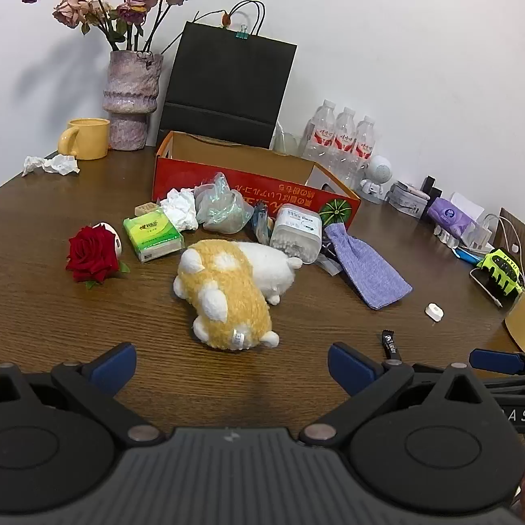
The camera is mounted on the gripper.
I need the width of the green tissue pack. (in cm)
For the green tissue pack, the width is 5.0 centimetres.
Now find how far the plush toy at (215,279) is from the green tissue pack at (154,238). (in cm)
The straight-line distance between the green tissue pack at (154,238) and the plush toy at (215,279) is 11.3 centimetres.
Which one is farther, camera-wise: the purple pouch or the plush toy at (215,279)?
In this photo, of the purple pouch and the plush toy at (215,279), the more distant one is the purple pouch.
What's the distance between the purple pouch at (441,212) and the cardboard box at (273,183) in cm?
The distance from the purple pouch at (441,212) to the cardboard box at (273,183) is 57.9 centimetres.
Of the cardboard box and the green tissue pack, which is a longer way from the camera?
For the cardboard box versus the green tissue pack, the deeper object is the cardboard box.
